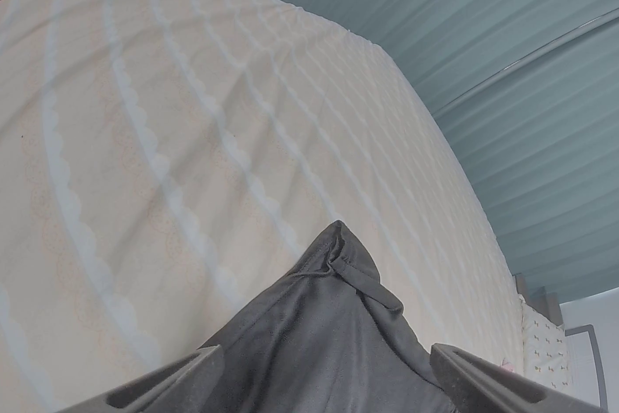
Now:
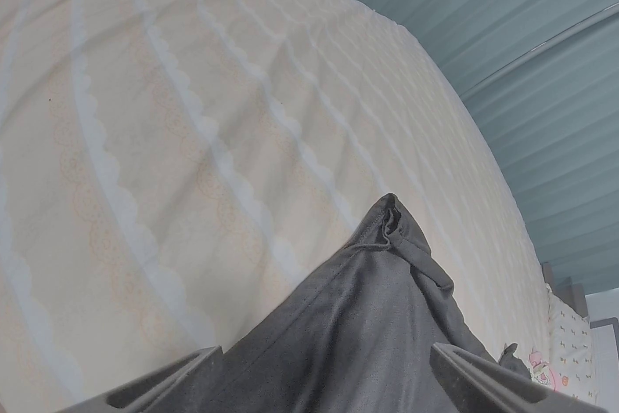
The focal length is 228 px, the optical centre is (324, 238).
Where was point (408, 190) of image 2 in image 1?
[361, 214]
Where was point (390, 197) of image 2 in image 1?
[338, 224]
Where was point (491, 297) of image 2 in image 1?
[452, 314]
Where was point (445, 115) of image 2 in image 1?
[413, 135]
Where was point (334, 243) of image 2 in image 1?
[277, 271]
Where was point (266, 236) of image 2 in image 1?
[210, 267]
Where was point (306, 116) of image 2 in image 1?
[258, 147]
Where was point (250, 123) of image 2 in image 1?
[201, 158]
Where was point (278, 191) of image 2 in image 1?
[223, 224]
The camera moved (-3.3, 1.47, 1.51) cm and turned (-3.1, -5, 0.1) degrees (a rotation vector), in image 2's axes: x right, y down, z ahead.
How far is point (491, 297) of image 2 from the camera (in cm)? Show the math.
Same point in image 1: (452, 314)
Lens distortion: too large to triangulate
Estimated depth ≈ 37.4 cm
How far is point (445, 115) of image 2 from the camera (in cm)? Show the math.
Same point in image 1: (413, 135)
Lens distortion: too large to triangulate
Estimated depth ≈ 56.3 cm
